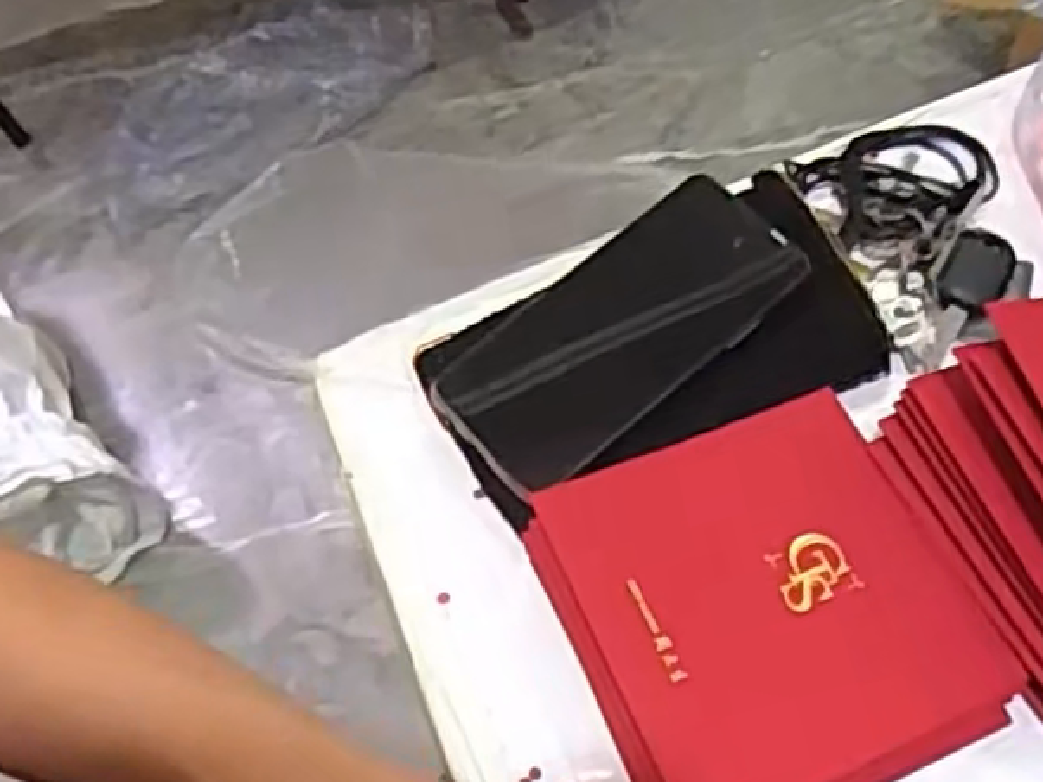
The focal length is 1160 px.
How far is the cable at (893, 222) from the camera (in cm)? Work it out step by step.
Edges: (895, 127), (970, 319)
Real size parallel to the image plane ≈ 10.0 cm
Size in the image = √((970 − 895)² + (319 − 127)²) = 206 px
Distance from the camera = focal length × real size ÷ size in the image = 1160 × 10.0 ÷ 206 = 56.3 cm
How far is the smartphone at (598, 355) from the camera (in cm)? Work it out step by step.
Edges: (474, 448), (759, 215)
Real size parallel to the image plane ≈ 16.5 cm
Size in the image = √((759 − 474)² + (448 − 215)²) = 368 px
Distance from the camera = focal length × real size ÷ size in the image = 1160 × 16.5 ÷ 368 = 52.0 cm
